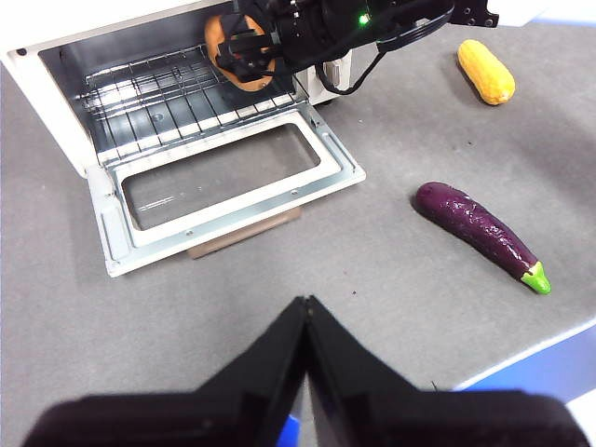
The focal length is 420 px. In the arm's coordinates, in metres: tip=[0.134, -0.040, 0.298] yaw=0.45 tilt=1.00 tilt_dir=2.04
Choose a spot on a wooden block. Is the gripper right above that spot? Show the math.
Wooden block: pixel (244, 236)
Spot straight below the gripper: below the picture
Error right in the picture ≈ -0.079 m
Error up in the picture ≈ 0.231 m
Picture right, in the arm's axes = (cos(yaw), sin(yaw)) = (cos(0.45), sin(0.45)) = (0.900, 0.435)
Picture up, in the arm's axes = (-sin(yaw), cos(yaw)) = (-0.435, 0.900)
Move = error right * picture right + error up * picture up = -0.079 * (0.900, 0.435) + 0.231 * (-0.435, 0.900) = (-0.172, 0.174) m
New position = tip + move = (0.134, -0.040) + (-0.172, 0.174) = (-0.038, 0.134) m
Length of the move = sqrt((-0.172)^2 + 0.174^2) = 0.245 m
Lined up (within 0.02 m)? 0.245 >= 0.02, so no
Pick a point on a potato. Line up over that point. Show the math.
Potato: pixel (215, 36)
Spot straight below the gripper: below the picture
Error right in the picture ≈ -0.100 m
Error up in the picture ≈ 0.383 m
Picture right, in the arm's axes = (cos(yaw), sin(yaw)) = (cos(0.45), sin(0.45)) = (0.900, 0.435)
Picture up, in the arm's axes = (-sin(yaw), cos(yaw)) = (-0.435, 0.900)
Move = error right * picture right + error up * picture up = -0.100 * (0.900, 0.435) + 0.383 * (-0.435, 0.900) = (-0.257, 0.301) m
New position = tip + move = (0.134, -0.040) + (-0.257, 0.301) = (-0.123, 0.261) m
Length of the move = sqrt((-0.257)^2 + 0.301^2) = 0.396 m
Already lined up (within 0.02 m)? 0.396 >= 0.02, so no
